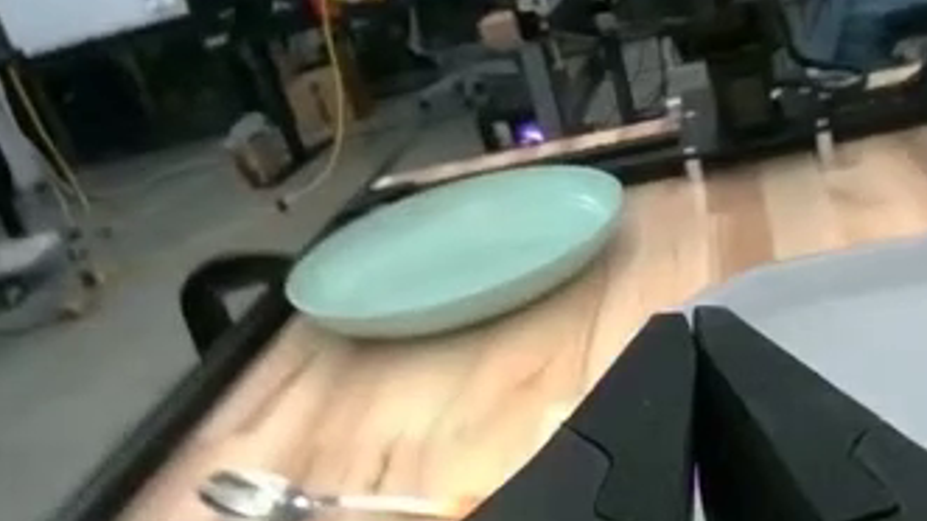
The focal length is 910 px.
Prompt: Is the gripper going to be short of the spoon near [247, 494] even after moving 14 inches in the direction it points? Yes or no?
Response: No.

Prompt: Side offset from my fingertips to the spoon?
Response: The horizontal offset in the image from the tool tip to the spoon is 7.3 inches to the left.

